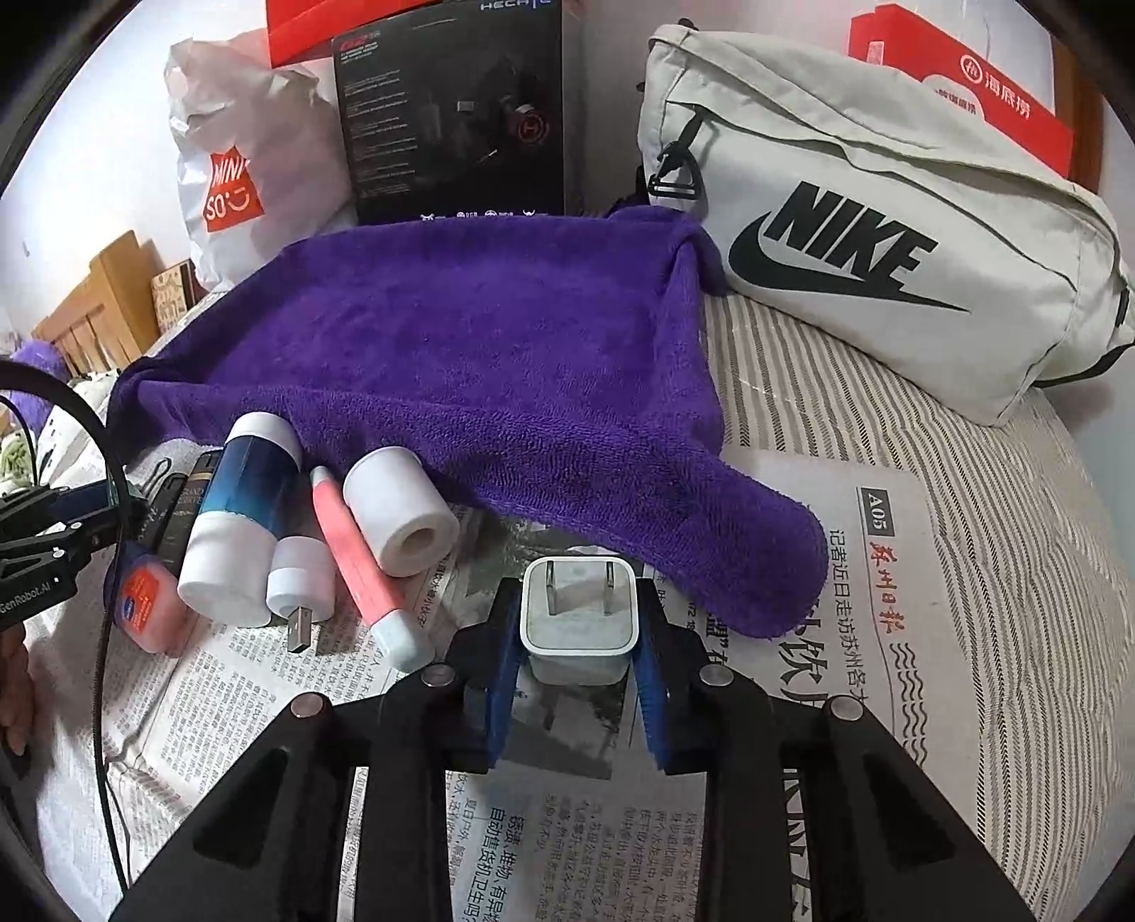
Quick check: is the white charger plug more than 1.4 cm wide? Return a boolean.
true
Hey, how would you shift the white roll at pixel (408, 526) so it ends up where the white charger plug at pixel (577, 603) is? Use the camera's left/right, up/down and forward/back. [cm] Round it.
right by 5, down by 2 and back by 2
